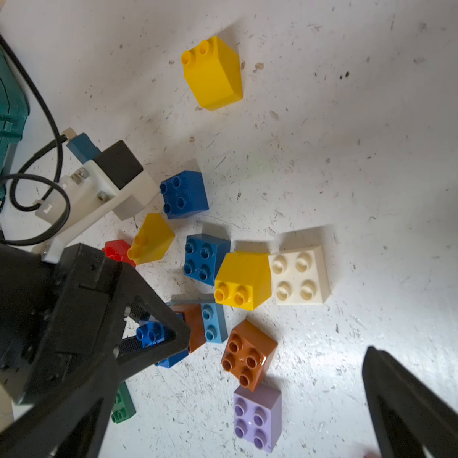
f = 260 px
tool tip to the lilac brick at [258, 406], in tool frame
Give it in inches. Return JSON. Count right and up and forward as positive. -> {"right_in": 1, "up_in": -4, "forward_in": 2}
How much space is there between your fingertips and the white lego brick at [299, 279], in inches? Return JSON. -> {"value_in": 3}
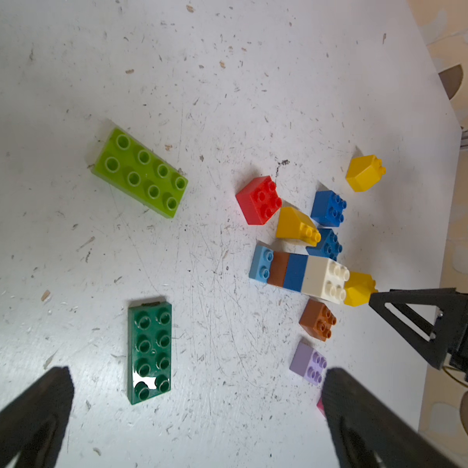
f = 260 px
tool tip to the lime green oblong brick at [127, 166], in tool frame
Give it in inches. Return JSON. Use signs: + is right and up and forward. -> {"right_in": -2, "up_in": 2, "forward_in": 4}
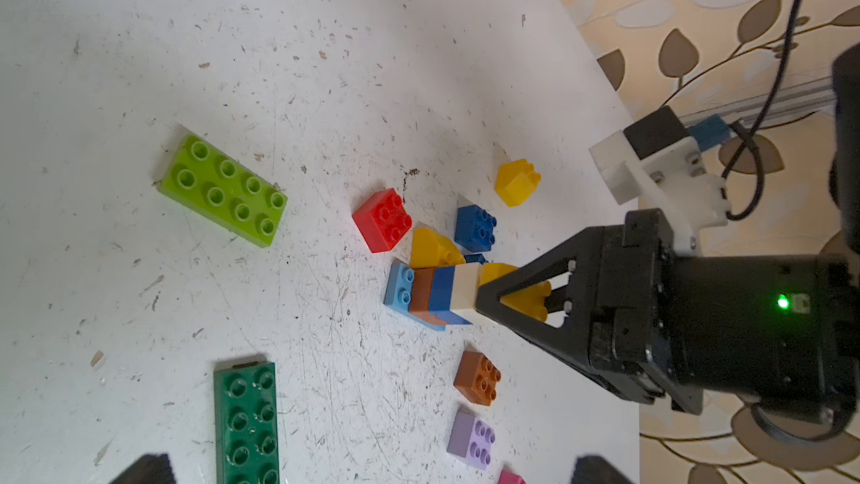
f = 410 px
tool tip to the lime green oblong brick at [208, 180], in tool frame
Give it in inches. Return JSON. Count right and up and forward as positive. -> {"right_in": -3, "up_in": 1, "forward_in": 6}
